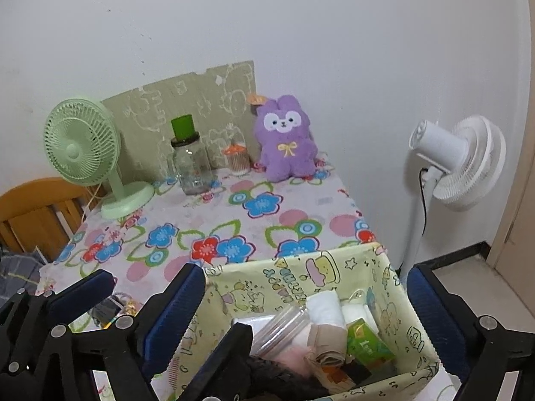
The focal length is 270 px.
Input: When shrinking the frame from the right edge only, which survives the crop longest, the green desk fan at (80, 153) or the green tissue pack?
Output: the green desk fan
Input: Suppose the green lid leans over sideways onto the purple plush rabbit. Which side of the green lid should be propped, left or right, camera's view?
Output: right
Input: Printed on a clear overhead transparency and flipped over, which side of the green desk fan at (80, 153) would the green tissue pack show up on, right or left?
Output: left
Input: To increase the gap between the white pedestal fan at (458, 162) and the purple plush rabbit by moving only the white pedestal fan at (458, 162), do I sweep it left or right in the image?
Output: right
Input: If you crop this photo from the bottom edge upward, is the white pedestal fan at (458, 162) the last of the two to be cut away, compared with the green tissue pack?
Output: yes
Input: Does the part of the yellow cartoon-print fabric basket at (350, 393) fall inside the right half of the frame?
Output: yes
